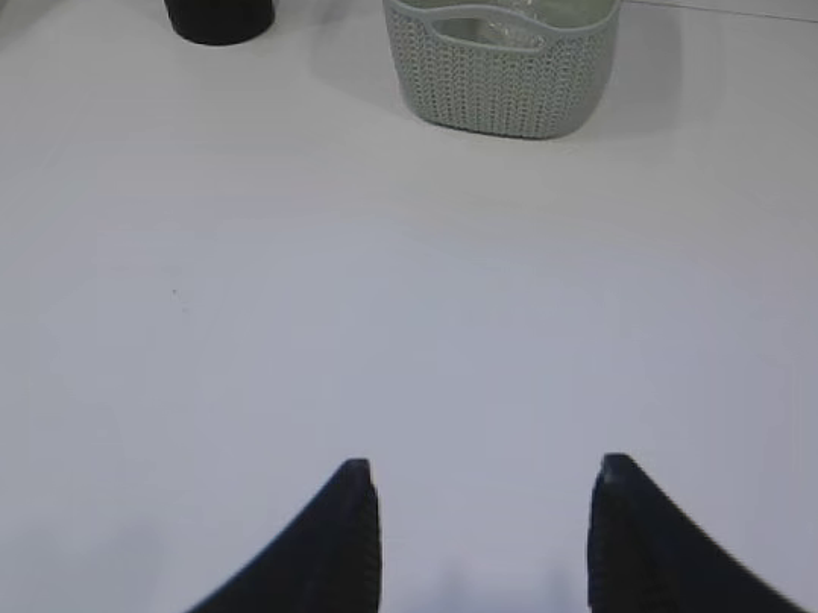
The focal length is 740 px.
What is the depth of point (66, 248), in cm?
43.7
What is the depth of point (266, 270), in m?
0.43
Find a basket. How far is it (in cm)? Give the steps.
Pixel: (501, 61)
Opposite edges: (395, 62), (612, 62)
Apparent size = 612 - 395 = 217 px
True size: about 14.2 cm
Depth = focal length * true size / apparent size = 740 * 14.2 / 217 = 48.4 cm
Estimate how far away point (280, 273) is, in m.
0.43
